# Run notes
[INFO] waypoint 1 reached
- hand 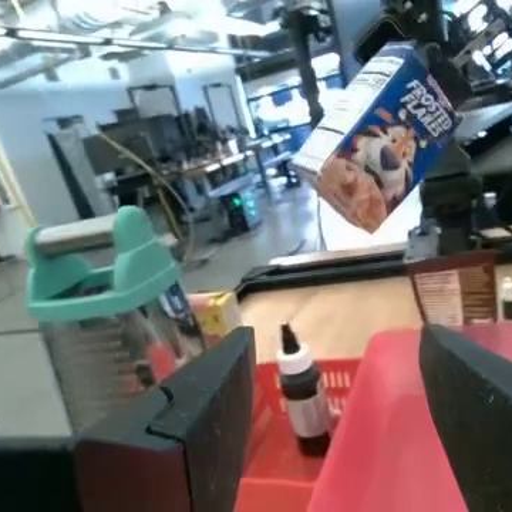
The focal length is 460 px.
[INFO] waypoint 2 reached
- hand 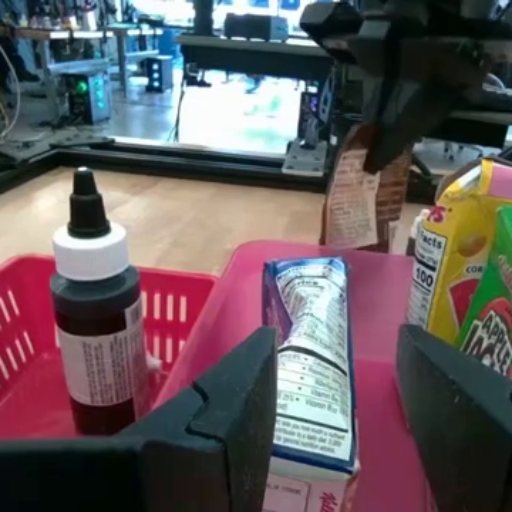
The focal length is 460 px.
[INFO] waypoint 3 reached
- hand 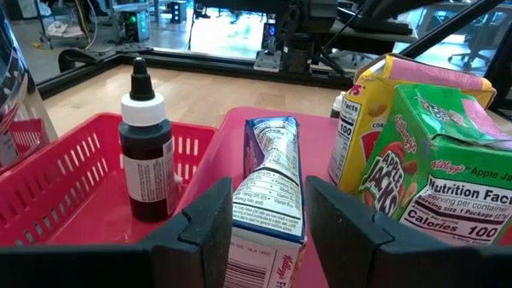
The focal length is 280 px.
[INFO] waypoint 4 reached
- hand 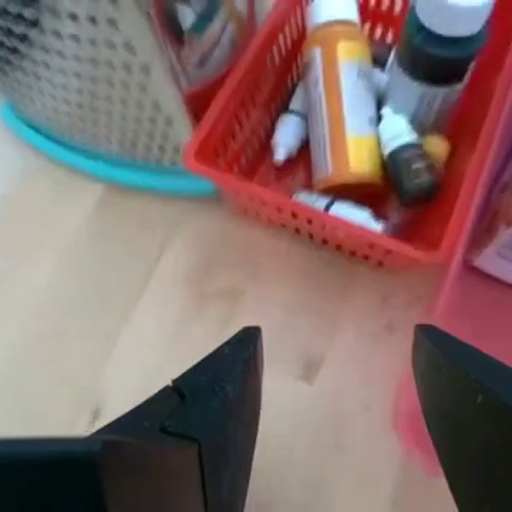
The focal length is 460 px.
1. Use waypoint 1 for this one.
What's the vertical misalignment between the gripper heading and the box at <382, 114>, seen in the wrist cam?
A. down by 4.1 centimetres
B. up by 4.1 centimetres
B
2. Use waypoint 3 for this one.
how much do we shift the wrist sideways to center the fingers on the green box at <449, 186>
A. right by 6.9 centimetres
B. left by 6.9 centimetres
A
